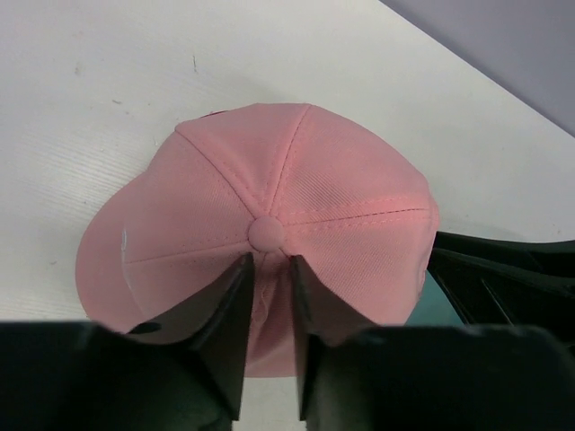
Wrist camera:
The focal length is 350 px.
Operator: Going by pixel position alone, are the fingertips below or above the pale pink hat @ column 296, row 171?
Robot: below
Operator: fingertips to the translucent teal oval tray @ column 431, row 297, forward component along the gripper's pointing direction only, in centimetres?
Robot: 14
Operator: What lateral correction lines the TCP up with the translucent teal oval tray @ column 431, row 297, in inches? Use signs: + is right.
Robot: 8
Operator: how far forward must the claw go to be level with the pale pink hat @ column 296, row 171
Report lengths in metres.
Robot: 0.03
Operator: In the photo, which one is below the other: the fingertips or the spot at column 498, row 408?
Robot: the spot at column 498, row 408
